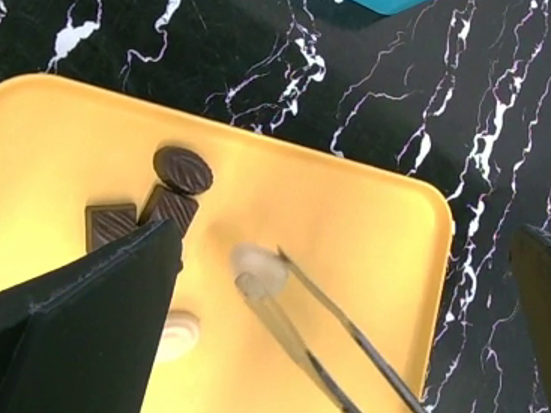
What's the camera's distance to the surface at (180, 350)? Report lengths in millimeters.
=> Depth: 352 millimeters.
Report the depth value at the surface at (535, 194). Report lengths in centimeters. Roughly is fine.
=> 46 centimeters or so.
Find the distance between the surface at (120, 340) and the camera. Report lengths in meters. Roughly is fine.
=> The surface at (120, 340) sits about 0.12 meters away.
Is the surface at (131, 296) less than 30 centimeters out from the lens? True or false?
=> true
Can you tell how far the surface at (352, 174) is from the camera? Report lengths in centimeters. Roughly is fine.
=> Close to 40 centimeters.
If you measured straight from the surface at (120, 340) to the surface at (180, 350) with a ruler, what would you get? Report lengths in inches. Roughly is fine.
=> About 9 inches, straight-line.
